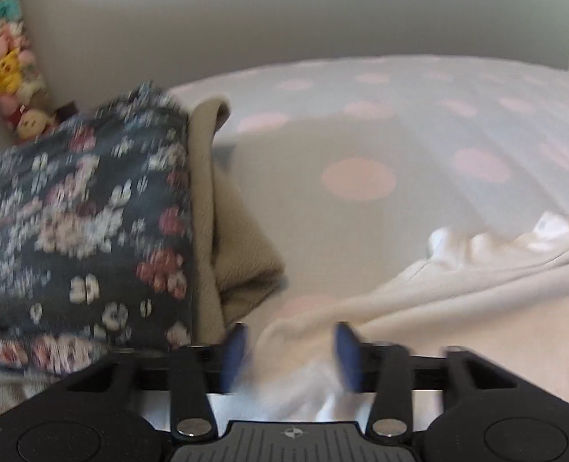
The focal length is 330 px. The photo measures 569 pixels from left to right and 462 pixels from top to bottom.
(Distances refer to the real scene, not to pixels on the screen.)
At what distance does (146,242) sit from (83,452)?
0.125m

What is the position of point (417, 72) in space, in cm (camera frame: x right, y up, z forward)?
(27.1, 32.9, 59.2)

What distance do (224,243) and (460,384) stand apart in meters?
0.167

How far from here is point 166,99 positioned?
10.41 inches

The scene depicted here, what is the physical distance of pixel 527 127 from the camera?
0.380m

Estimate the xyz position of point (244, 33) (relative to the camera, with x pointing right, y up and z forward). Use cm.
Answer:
(-18.0, 87.9, 128.8)

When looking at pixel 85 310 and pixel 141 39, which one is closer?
pixel 85 310

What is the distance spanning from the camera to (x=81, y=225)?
165mm

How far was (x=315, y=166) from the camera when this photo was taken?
0.327m

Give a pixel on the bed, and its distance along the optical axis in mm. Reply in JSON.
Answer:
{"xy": [424, 141], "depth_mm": 353}

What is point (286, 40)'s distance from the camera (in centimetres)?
132.7

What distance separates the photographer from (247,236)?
0.213 meters

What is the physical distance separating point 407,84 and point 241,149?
0.353m

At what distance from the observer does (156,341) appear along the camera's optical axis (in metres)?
0.133

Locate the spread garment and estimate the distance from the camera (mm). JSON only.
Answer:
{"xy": [491, 310], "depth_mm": 168}

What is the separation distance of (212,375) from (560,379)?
19.7 cm

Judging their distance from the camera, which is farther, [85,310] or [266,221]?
[266,221]

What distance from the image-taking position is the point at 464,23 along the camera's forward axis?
4.180 feet

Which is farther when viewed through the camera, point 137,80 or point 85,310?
point 137,80
